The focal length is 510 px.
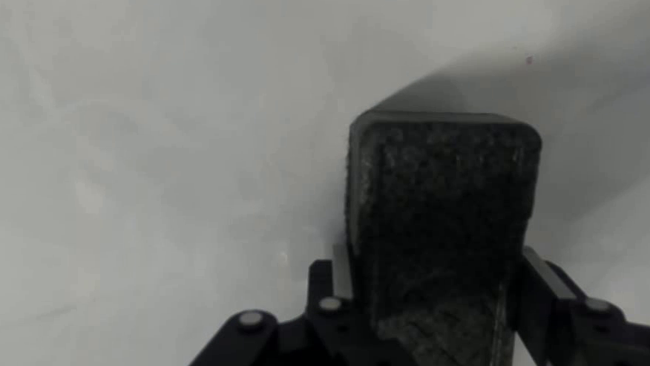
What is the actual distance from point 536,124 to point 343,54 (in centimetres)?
7.1

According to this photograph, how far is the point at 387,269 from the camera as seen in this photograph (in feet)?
0.463

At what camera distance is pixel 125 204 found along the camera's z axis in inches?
5.54

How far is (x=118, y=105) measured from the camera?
0.444ft

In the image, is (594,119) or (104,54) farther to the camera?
(594,119)

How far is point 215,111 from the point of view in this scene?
0.469 ft

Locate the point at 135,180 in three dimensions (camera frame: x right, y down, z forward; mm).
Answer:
(-52, -1, 140)

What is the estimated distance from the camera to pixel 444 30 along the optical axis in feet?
0.517

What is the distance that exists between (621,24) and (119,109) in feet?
0.529

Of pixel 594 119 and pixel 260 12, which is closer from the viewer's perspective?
pixel 260 12

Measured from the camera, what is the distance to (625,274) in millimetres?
195

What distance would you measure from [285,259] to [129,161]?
0.054 m

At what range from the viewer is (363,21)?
0.150 metres

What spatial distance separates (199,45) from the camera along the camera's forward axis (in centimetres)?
13.8

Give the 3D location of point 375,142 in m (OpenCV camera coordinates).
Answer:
(0.013, -0.010, 0.134)

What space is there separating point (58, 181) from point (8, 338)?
0.046 m

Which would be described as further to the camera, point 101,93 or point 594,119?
point 594,119

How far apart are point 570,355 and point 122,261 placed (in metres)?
0.118

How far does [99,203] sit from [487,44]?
0.125 m

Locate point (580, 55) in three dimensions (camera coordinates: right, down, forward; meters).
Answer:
(0.085, -0.042, 0.171)

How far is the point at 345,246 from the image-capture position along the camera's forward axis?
0.160 m
